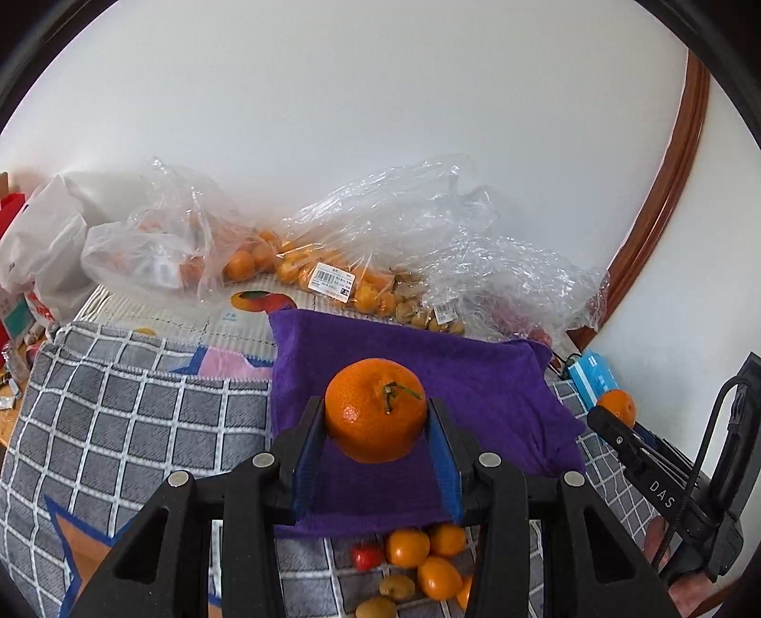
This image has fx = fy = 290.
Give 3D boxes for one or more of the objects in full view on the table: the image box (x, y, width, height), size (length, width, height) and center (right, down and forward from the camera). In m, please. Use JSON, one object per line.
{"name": "red cherry tomato", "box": [351, 543, 34, 28], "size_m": [0.020, 0.020, 0.017], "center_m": [-0.010, 0.173, 0.151]}

